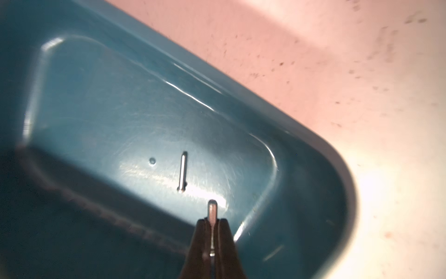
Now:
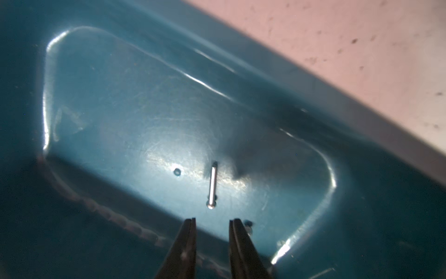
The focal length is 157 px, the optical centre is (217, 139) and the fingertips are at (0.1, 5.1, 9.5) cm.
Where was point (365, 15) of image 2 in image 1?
[286, 47]
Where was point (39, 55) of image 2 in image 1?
[33, 56]
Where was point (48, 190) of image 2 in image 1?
[25, 179]
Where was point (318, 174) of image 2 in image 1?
[265, 161]
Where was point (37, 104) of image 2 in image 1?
[24, 98]
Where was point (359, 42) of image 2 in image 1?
[284, 65]
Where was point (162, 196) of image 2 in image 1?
[137, 184]
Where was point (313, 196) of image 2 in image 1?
[262, 180]
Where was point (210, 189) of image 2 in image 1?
[180, 176]
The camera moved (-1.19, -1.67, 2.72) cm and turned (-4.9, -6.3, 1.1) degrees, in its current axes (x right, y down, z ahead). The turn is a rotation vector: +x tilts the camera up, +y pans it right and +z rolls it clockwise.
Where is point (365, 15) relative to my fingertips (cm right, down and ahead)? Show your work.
Same point in image 1: (286, 47)
Lens distortion: small
Corrected for the turn = (286, 47) rotated by (4.9, 6.3, -1.1) degrees = (311, 20)
Disparity in x = 311 - 365 = -54 px
Pixels from centre = 311 - 217 = 94 px
Depth = (focal length * move right - pixels from centre * move ahead) / disparity = (157 * (-1.19) - 94 * 2.72) / (-54) = (-186.83 - 255.68) / (-54) = -442.51 / (-54) = 8.2 cm
Right of the camera ~ 7.8 cm
Down from the camera ~ -6.1 cm
Offset = (right, down, depth) - fingertips = (7.8, -6.1, 8.2) - (0.1, 5.1, 9.5) = (7.7, -11.2, -1.3) cm
If I closed now, would that point be between the fingertips? no
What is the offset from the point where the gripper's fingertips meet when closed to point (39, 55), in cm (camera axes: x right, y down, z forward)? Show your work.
Same point in image 1: (33, 56)
Lens distortion: small
Corrected for the turn = (33, 56) rotated by (4.9, 6.3, -1.1) degrees = (61, 52)
Disparity in x = 61 - 39 = 22 px
Pixels from centre = 61 - 217 = -156 px
Depth = (focal length * move right - pixels from centre * move ahead) / disparity = (157 * (-1.19) - (-156) * 2.72) / 22 = (-186.83 - (-424.32)) / 22 = 237.49 / 22 = 10.8 cm
Right of the camera ~ -12.3 cm
Down from the camera ~ -5.4 cm
Offset = (right, down, depth) - fingertips = (-12.3, -5.4, 10.8) - (0.1, 5.1, 9.5) = (-12.4, -10.5, 1.3) cm
If I closed now, would that point be between the fingertips? no
